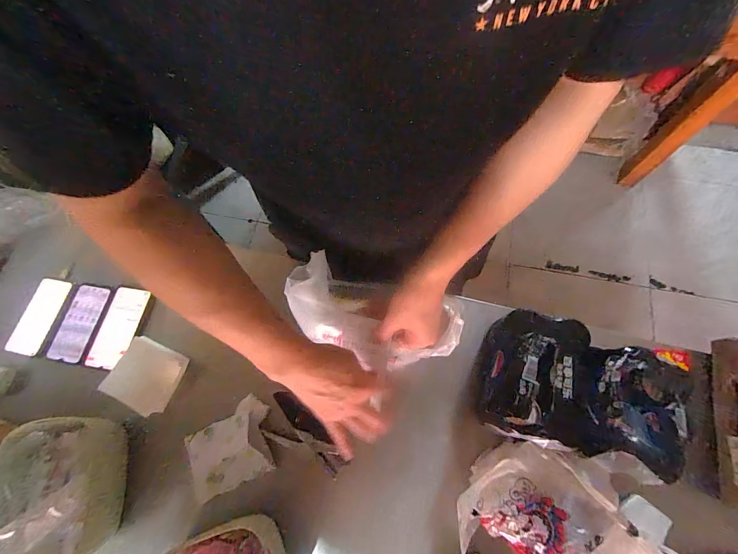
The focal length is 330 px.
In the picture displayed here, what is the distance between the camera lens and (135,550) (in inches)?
20.80

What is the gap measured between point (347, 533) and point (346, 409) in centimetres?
28.7

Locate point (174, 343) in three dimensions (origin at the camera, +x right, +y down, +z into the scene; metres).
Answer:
(-0.368, 0.126, 0.629)

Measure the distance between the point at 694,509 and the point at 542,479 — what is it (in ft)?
1.015

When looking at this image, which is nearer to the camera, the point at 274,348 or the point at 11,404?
the point at 274,348

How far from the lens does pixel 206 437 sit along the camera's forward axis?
0.554m

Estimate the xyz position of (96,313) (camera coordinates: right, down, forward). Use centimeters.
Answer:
(-53.1, 7.0, 64.8)

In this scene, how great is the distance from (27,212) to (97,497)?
0.621 meters

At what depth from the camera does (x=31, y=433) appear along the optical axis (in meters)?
0.504

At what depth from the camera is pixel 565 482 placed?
50.0cm

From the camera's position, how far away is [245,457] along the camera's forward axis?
526 mm

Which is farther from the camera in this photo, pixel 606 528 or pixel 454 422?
pixel 454 422

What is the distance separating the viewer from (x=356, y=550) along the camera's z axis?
1.748 feet

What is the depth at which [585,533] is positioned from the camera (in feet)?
1.527

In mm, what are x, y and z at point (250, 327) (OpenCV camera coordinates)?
(-140, 60, 394)

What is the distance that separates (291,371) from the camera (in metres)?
0.405

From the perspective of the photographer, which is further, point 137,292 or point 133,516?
point 137,292

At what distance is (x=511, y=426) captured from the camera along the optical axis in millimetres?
482

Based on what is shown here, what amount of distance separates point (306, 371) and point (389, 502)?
0.335 meters

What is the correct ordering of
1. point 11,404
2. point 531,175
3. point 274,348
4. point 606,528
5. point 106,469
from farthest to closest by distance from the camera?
point 11,404 → point 106,469 → point 606,528 → point 274,348 → point 531,175

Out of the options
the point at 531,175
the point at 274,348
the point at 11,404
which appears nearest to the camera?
the point at 531,175

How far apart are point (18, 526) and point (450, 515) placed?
60.7 centimetres

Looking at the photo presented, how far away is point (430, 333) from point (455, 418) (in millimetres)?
262
